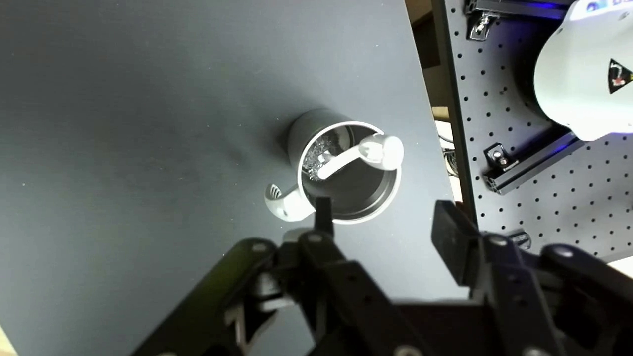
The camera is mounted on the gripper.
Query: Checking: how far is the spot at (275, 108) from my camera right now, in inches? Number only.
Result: 19.7
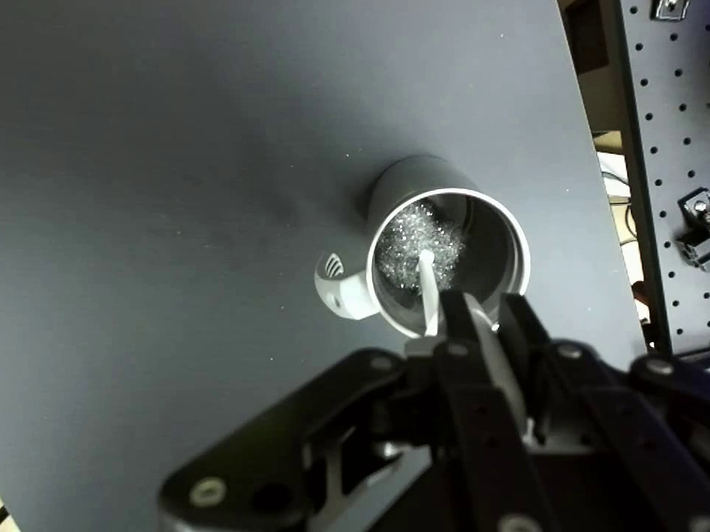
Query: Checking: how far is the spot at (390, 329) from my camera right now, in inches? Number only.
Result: 20.9
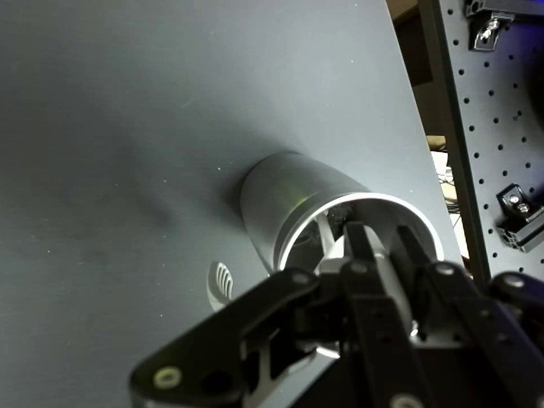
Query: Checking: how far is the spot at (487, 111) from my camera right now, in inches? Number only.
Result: 16.9
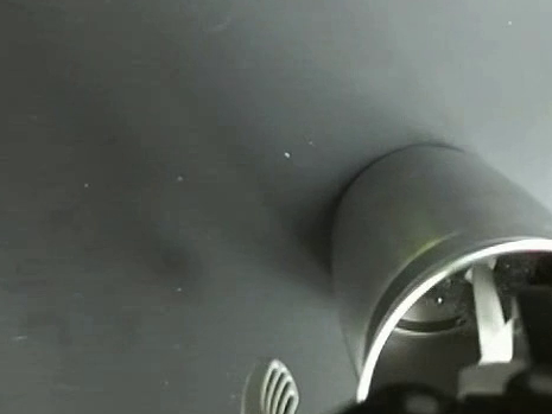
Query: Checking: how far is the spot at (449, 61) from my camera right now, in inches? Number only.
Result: 16.3
